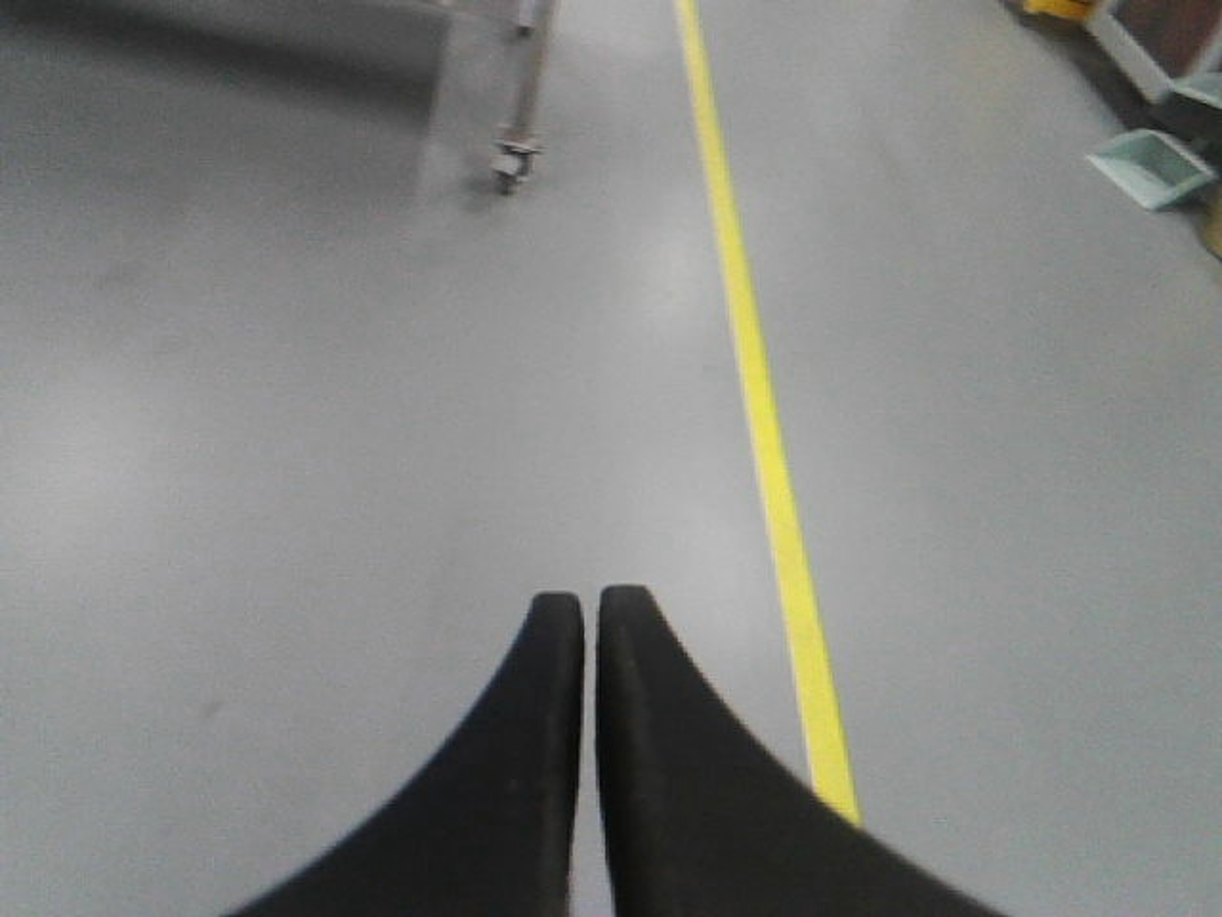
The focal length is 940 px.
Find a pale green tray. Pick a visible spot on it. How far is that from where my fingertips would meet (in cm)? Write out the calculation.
Where the fingertips would meet: at (590, 651), depth ≈ 12.0 cm
Pale green tray: at (1152, 165), depth ≈ 282.6 cm
Forward = object depth − fingertip depth = 282.6 − 12.0 = 270.6 cm
Right of the fingertips ≈ 168.7 cm
Down from the fingertips ≈ -78.3 cm
Total distance = √(forward² + right² + down²) = √(270.6² + 168.7² + (-78.3)²) = 328.4 cm
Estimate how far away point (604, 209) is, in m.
2.011
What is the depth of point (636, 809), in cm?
7.4
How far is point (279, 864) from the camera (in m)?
1.001
